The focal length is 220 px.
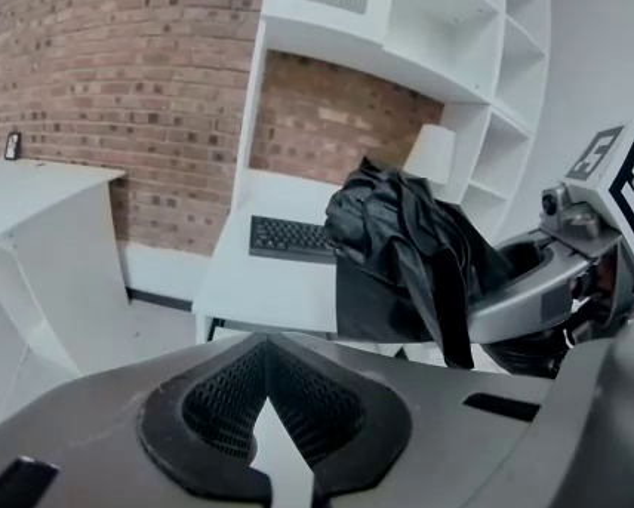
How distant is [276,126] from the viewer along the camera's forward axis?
74.1 centimetres

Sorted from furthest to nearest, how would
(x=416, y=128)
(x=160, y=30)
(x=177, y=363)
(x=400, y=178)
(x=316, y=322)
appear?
(x=416, y=128)
(x=160, y=30)
(x=316, y=322)
(x=400, y=178)
(x=177, y=363)

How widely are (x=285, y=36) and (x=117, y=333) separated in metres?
1.411

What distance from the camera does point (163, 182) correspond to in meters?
0.757

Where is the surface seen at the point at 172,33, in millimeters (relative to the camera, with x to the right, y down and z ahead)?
(-469, -784, 456)

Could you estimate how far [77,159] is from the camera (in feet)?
1.917

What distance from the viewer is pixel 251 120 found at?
1.688 feet

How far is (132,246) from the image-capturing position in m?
0.867

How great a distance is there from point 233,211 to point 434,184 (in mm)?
716

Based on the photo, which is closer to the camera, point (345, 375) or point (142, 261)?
point (345, 375)

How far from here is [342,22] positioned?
0.364 meters

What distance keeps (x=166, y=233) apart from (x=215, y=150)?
18.30 inches

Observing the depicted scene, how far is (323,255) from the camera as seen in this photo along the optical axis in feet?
1.603

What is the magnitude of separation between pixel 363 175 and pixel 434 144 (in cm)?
67.6

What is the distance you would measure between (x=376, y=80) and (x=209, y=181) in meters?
0.774

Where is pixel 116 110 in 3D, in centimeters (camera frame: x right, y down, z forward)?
(-76.7, -56.1, 54.3)

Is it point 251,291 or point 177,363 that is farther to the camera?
point 251,291

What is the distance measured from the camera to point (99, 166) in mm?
638

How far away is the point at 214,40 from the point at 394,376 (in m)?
0.966

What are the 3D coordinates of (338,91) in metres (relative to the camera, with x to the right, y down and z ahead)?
(0.105, -0.591, 0.712)

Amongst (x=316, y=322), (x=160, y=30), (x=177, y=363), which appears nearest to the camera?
(x=177, y=363)

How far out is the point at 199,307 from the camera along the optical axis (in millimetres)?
294

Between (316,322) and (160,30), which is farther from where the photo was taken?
(160,30)
